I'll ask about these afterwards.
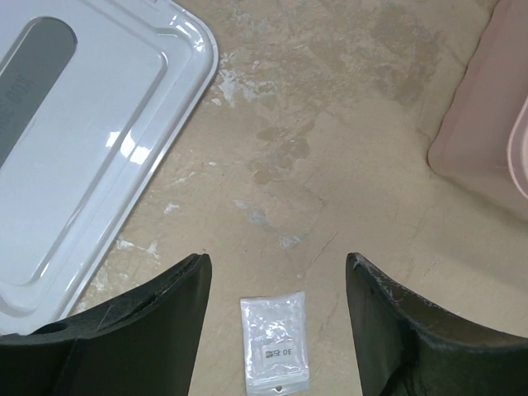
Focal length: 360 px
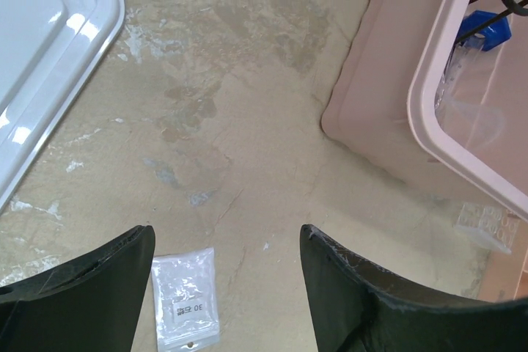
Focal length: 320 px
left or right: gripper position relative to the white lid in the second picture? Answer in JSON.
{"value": "right"}
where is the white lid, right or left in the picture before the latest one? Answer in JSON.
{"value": "left"}
